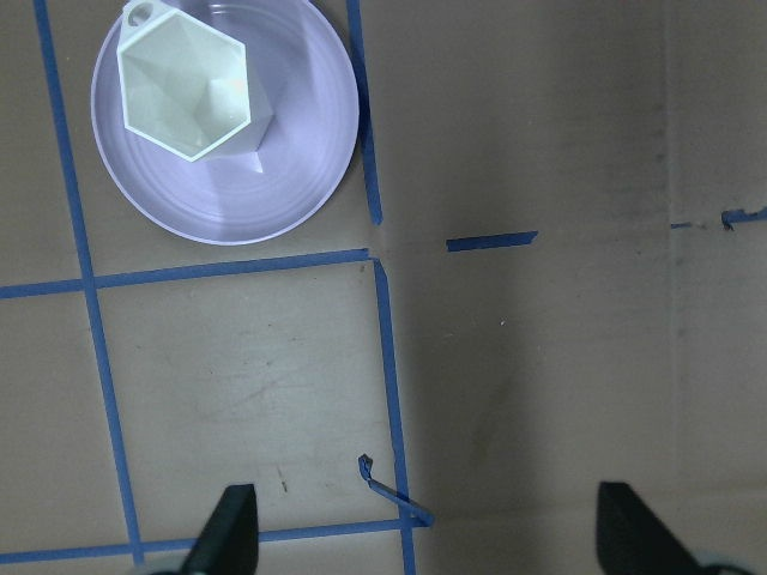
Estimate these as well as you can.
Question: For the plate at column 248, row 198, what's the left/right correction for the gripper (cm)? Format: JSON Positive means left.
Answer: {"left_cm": 12.2}

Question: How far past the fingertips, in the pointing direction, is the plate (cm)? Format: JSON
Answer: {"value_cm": 28.9}

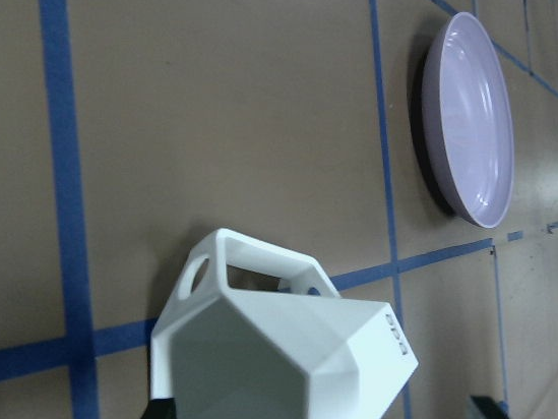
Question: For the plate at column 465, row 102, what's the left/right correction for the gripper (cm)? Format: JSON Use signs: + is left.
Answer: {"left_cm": -16.3}

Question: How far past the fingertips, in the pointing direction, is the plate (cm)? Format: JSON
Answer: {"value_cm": 32.0}

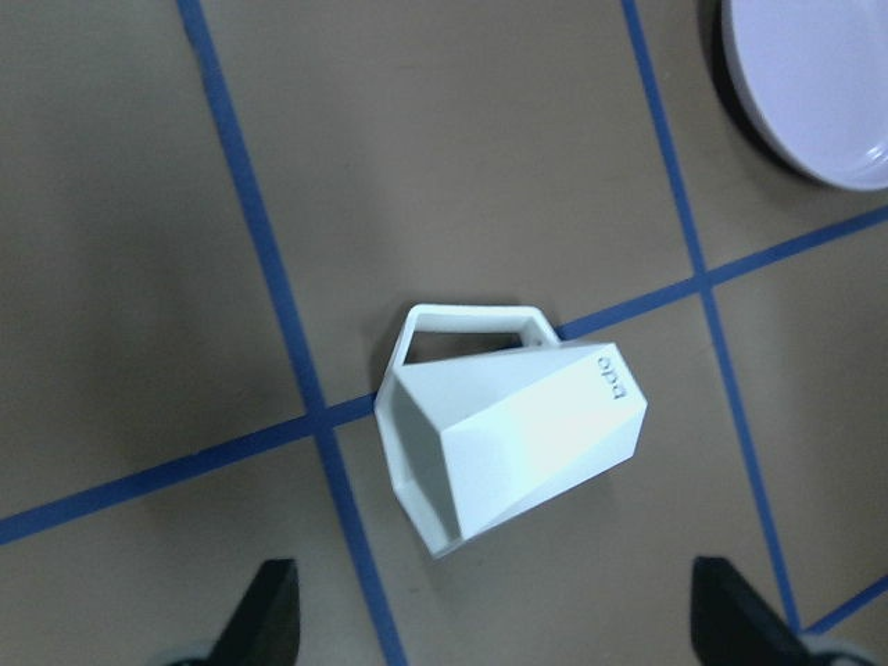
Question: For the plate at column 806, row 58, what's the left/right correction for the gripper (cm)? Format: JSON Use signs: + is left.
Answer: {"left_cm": -21.9}

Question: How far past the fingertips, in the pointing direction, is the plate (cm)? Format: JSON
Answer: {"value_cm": 27.4}

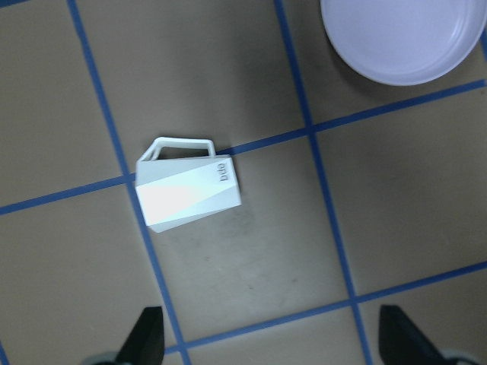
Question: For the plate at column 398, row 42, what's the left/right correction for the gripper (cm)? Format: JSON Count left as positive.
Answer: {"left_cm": -17.4}

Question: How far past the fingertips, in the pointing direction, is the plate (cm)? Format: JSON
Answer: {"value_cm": 29.0}

